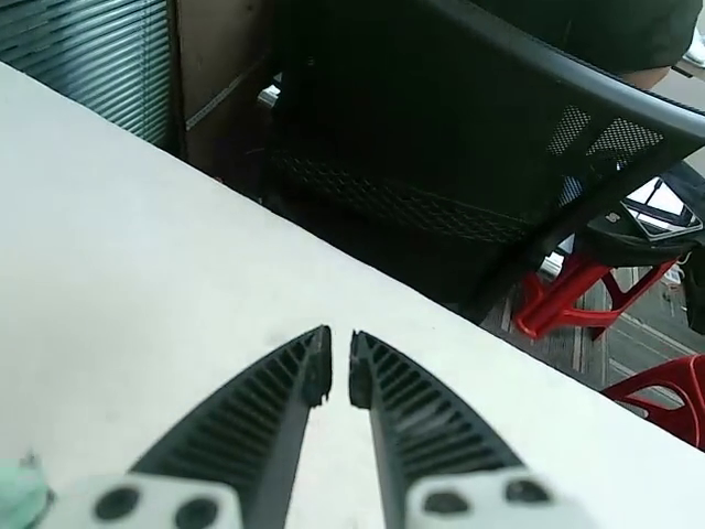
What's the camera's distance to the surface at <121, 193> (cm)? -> about 40.6 centimetres
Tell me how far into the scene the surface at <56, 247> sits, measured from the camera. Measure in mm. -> about 358 millimetres
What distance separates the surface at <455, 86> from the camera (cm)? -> about 47.5 centimetres
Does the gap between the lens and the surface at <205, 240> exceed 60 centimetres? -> no
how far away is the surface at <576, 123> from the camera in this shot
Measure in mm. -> about 481 millimetres
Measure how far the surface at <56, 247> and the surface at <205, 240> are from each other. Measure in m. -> about 0.103 metres
